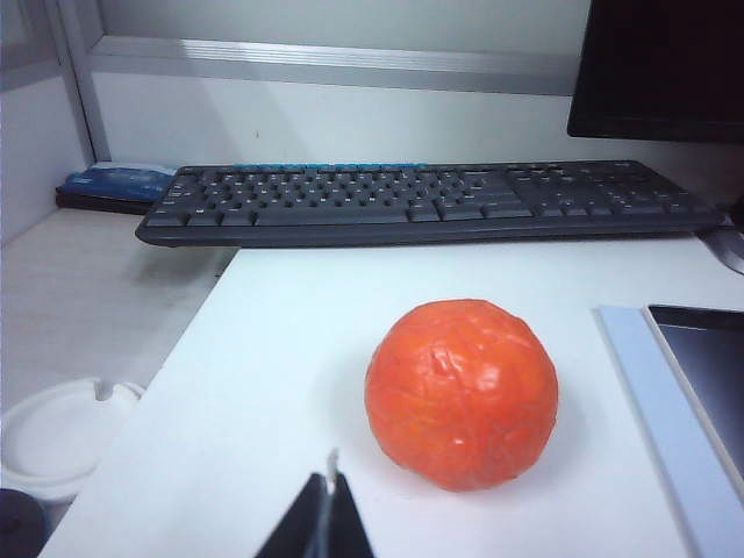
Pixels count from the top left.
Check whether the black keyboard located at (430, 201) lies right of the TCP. Yes
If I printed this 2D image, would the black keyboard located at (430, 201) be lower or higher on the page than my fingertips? Higher
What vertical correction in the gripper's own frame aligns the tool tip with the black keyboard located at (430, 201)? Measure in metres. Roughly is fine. 0.07 metres down
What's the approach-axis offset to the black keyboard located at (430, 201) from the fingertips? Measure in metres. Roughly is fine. About 0.32 metres
